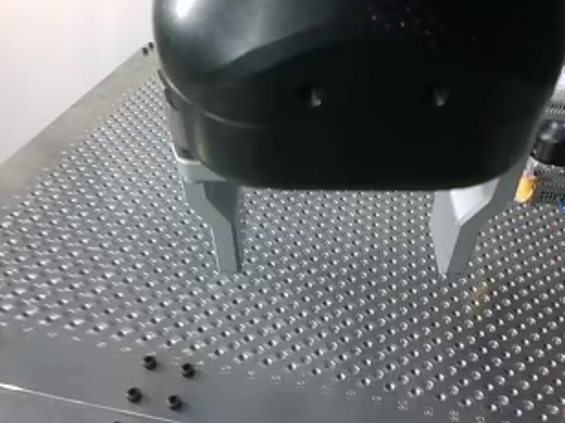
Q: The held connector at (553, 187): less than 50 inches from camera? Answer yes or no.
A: yes
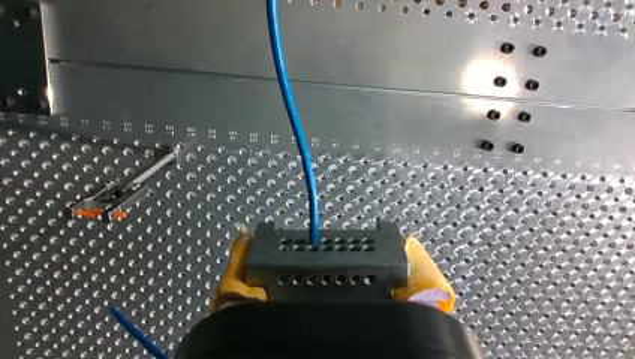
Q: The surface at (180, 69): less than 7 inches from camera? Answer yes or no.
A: no
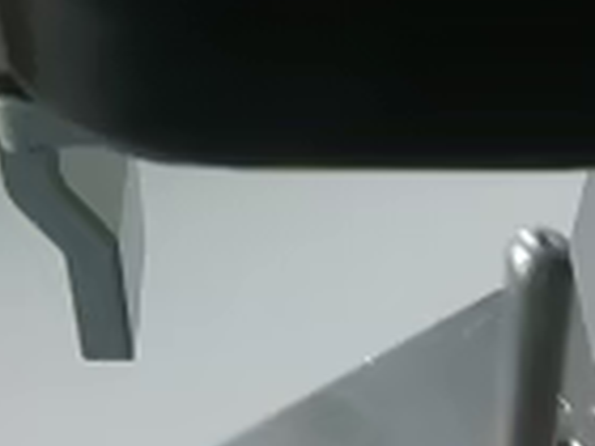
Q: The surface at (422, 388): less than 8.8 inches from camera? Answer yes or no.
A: no
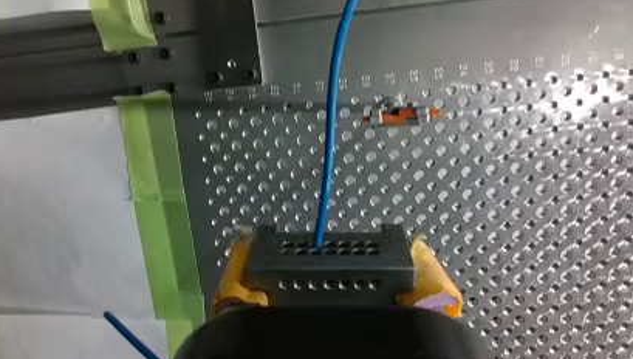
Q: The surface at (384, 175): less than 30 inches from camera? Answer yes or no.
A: yes
